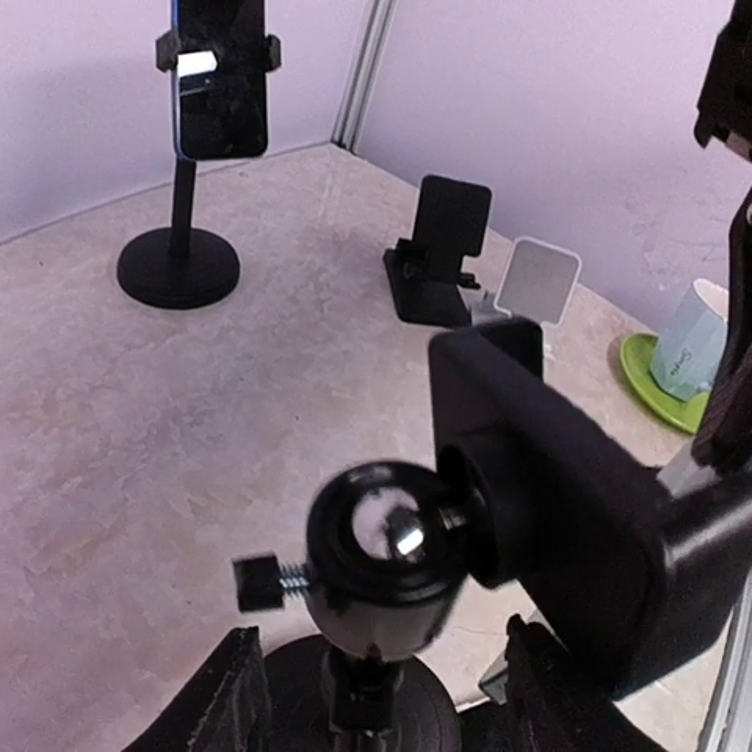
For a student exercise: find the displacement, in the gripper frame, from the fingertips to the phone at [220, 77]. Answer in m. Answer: 0.105 to the left; 0.124 up; 0.310 forward
